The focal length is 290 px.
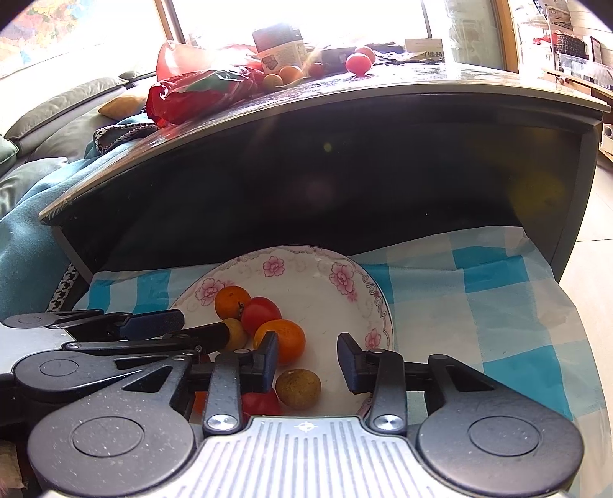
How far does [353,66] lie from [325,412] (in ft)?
1.088

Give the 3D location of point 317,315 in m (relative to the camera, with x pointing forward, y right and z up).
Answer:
(0.204, 0.007, -0.032)

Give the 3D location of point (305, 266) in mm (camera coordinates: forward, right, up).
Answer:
(227, -1, 4)

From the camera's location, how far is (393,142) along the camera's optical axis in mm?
172

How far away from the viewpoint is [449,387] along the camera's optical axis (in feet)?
0.221

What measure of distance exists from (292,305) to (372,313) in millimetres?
70

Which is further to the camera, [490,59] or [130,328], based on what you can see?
[490,59]

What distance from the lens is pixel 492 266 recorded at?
0.604 feet

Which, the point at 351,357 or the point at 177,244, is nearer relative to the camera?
the point at 351,357

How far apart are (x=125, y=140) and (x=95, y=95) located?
3.158ft

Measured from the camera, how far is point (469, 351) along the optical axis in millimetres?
156

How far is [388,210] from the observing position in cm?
21.7

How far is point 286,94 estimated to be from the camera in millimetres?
216

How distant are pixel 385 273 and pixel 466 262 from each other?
66mm

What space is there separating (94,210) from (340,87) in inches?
10.99

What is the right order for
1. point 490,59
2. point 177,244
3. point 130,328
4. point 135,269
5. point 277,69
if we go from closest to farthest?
point 130,328, point 177,244, point 135,269, point 277,69, point 490,59

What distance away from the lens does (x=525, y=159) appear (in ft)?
0.516

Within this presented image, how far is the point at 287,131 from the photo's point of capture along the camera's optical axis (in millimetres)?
173

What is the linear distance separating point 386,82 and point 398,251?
0.443ft

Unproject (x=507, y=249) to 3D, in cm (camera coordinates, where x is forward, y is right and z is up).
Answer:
(19.4, 16.6, 1.7)

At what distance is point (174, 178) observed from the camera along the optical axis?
0.688 feet

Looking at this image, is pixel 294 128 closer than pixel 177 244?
Yes

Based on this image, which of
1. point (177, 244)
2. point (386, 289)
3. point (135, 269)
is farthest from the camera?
point (135, 269)
